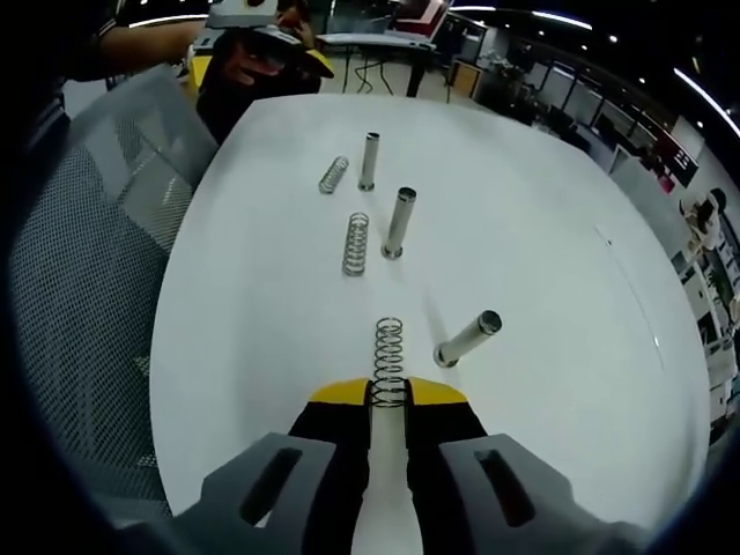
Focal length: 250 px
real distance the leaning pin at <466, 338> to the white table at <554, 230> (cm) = 24.5
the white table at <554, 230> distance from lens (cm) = 25.3
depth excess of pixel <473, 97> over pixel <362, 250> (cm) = 345.2
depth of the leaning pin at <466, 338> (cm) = 11.4
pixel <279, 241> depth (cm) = 18.2
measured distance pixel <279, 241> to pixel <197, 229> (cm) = 8.9
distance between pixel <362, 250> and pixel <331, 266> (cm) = 2.7
